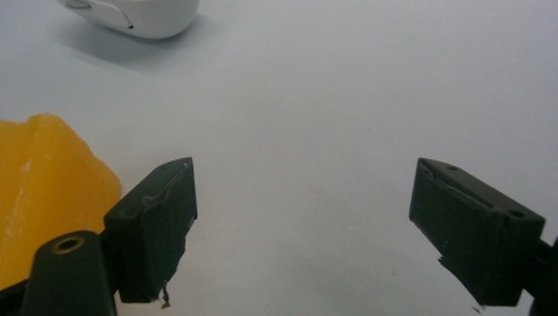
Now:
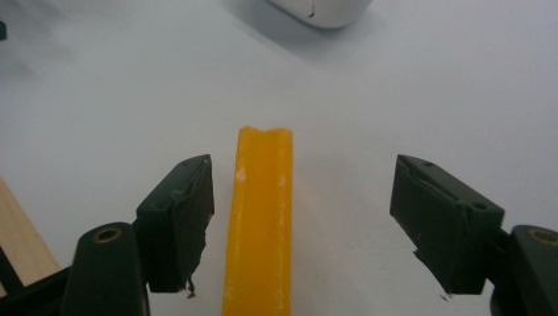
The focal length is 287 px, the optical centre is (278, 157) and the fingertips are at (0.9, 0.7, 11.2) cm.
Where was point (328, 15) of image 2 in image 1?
[152, 25]
